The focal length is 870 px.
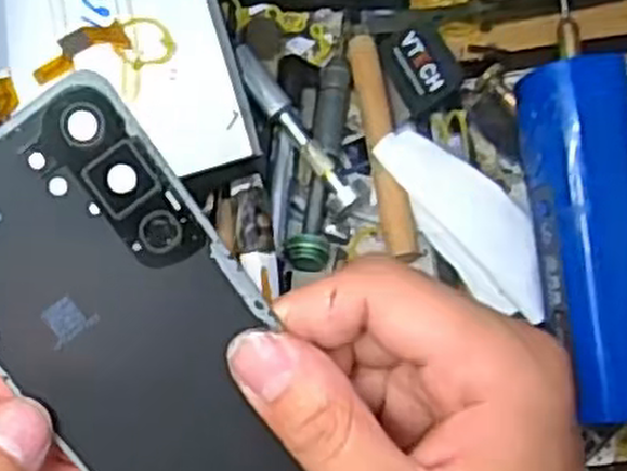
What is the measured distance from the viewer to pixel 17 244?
0.693 ft

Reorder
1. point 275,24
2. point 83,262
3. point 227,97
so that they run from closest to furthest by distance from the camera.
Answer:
point 83,262, point 227,97, point 275,24

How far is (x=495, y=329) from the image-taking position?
22.3 centimetres

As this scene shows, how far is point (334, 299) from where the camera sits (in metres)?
0.23

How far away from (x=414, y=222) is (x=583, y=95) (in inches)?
2.97

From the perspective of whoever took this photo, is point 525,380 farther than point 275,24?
No

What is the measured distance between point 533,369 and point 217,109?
0.17 m

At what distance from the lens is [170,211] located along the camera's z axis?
8.57 inches

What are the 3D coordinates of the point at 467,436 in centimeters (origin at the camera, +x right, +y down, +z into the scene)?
(3.8, 5.1, 22.2)

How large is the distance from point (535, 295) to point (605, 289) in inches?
1.10

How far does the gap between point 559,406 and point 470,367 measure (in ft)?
0.08

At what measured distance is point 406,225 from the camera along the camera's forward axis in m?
0.36

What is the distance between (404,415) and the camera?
0.25m

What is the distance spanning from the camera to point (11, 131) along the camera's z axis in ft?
0.68

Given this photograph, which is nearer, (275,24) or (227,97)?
(227,97)

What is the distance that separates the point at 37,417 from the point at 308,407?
0.230 feet

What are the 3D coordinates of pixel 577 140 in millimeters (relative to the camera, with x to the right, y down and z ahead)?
(92, -32, 334)

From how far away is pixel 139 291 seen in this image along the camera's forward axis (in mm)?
221

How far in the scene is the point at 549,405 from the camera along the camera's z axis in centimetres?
22.1

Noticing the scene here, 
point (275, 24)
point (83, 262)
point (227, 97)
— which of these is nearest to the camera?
point (83, 262)

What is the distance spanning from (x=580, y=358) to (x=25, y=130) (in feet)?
0.71

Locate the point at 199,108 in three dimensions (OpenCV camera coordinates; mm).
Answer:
(-45, -48, 340)
